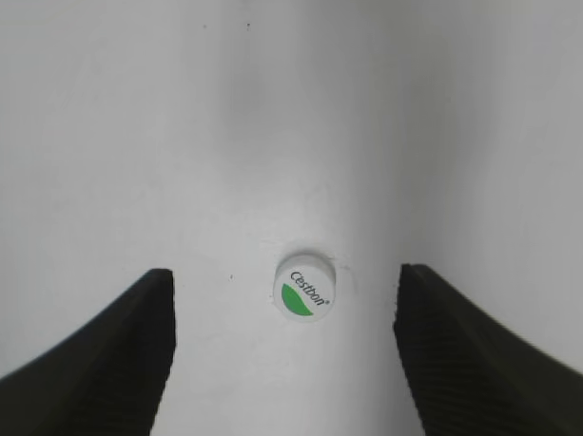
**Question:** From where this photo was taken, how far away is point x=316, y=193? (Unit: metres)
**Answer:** About 0.221 m

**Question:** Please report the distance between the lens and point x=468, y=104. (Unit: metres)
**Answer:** About 0.208 m

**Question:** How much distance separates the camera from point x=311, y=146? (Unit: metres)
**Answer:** About 0.216 m

